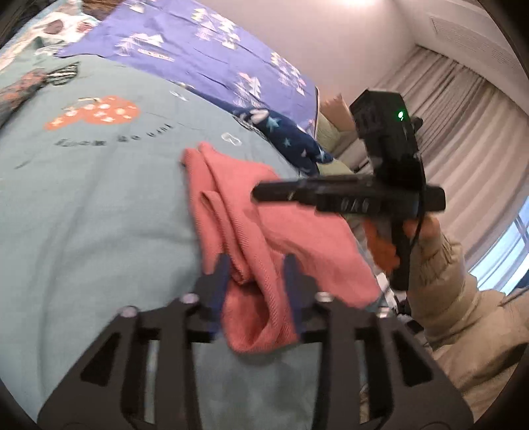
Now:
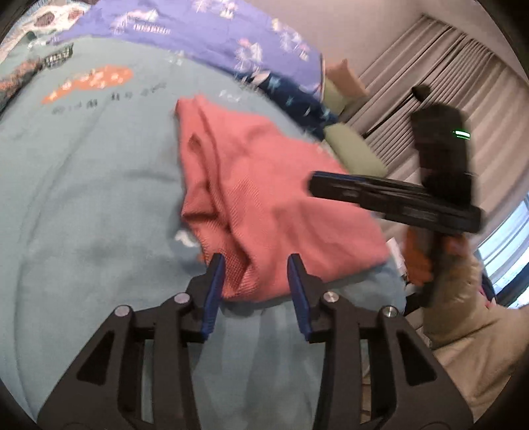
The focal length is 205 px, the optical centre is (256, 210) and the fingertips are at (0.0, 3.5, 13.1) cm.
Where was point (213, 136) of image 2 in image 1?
[221, 190]
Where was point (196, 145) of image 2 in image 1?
[206, 201]
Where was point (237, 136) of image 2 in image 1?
[243, 188]
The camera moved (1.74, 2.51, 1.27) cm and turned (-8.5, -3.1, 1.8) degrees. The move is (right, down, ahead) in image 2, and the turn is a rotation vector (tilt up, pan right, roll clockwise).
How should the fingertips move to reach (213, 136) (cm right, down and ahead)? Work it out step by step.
In image 1: (221, 190)
Lens distortion: too large to triangulate
Depth ≈ 17.7 cm
Right of the camera ≈ -3.9 cm
Down from the camera ≈ -6.8 cm
Offset = (right, down, depth) − fingertips = (-3.9, -6.8, 17.7) − (0.0, 3.5, 13.1) = (-3.9, -10.3, 4.6) cm
If I closed now, would that point be between the fingertips? no
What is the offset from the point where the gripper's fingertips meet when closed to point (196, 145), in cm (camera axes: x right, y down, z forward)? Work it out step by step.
In image 1: (206, 201)
Lens distortion: too large to triangulate
Depth ≈ 16.8 cm
Right of the camera ≈ -5.2 cm
Down from the camera ≈ -5.7 cm
Offset = (right, down, depth) − fingertips = (-5.2, -5.7, 16.8) − (0.0, 3.5, 13.1) = (-5.2, -9.2, 3.7) cm
If I closed now, would that point be between the fingertips? no
